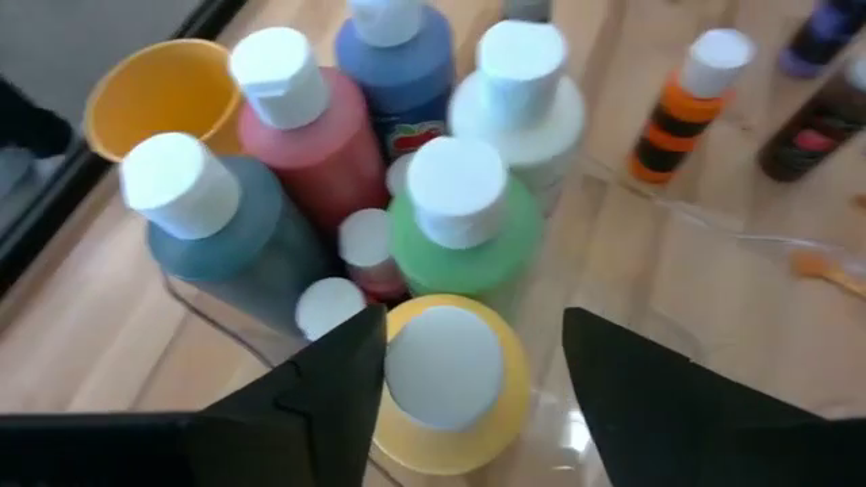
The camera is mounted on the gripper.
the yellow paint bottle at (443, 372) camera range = 9.1 centimeters
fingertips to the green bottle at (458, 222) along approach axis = 1.4 centimeters
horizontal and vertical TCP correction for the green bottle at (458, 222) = left: 0.5 centimeters; up: 2.2 centimeters
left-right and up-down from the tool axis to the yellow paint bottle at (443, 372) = left: 0.9 centimeters; down: 0.0 centimeters
